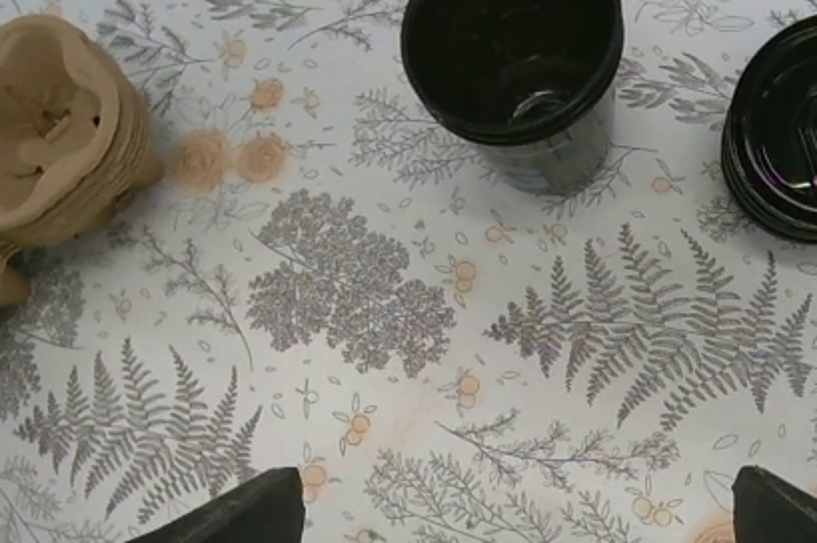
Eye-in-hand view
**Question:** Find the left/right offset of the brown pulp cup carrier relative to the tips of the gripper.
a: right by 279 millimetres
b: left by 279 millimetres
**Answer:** b

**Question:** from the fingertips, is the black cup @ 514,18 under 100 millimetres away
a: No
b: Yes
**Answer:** a

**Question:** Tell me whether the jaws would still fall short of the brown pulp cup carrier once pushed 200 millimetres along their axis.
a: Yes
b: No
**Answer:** a

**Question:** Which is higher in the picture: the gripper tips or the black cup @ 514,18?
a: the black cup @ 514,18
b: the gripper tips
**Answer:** a

